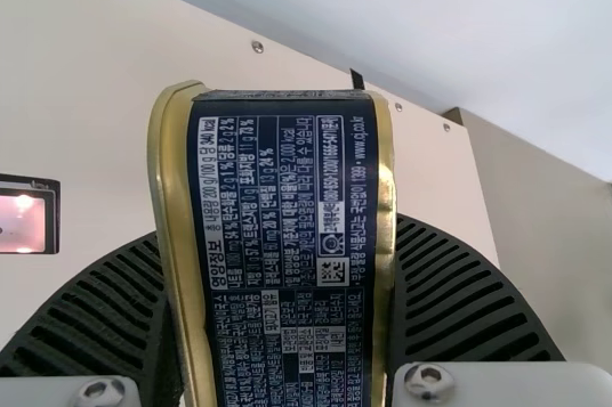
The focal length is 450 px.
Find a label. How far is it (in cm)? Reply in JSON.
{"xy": [282, 171], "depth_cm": 8.9}
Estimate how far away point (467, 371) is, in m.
0.07
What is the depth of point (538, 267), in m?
0.92
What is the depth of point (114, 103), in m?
0.35
